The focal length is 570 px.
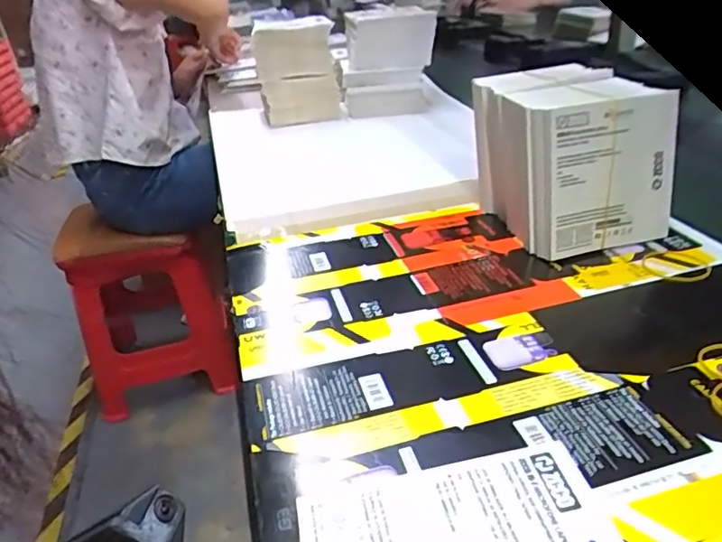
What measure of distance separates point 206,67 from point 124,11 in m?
0.284

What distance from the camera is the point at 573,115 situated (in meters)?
0.429

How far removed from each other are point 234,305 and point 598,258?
11.85 inches

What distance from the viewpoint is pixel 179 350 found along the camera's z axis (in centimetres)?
147.0

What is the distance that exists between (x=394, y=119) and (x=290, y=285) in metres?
0.504

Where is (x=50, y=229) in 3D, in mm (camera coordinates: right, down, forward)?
(-768, -101, 1406)

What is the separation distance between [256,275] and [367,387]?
0.196m

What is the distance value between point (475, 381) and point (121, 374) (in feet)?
4.336

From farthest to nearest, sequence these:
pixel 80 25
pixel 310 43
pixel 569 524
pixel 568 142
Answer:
1. pixel 80 25
2. pixel 310 43
3. pixel 568 142
4. pixel 569 524

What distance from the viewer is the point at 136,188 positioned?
4.232 feet

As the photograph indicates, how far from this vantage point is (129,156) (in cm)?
123.3

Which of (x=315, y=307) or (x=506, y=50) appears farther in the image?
(x=506, y=50)

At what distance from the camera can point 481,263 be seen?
18.88 inches

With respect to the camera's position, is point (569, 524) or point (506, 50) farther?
point (506, 50)

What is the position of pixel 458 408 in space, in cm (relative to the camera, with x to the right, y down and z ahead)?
(5.8, 8.1, 33.5)

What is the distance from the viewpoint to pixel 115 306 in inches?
71.49

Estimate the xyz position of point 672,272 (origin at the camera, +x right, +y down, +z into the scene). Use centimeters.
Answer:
(24.3, 0.1, 44.4)

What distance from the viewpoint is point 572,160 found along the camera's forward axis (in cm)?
44.2

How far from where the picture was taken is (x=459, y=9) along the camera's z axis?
190.1cm

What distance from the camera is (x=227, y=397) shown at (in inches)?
59.53

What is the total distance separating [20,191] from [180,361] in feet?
1.855

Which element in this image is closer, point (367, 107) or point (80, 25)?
point (367, 107)

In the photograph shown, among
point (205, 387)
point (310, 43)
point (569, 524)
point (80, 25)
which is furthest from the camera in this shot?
point (205, 387)
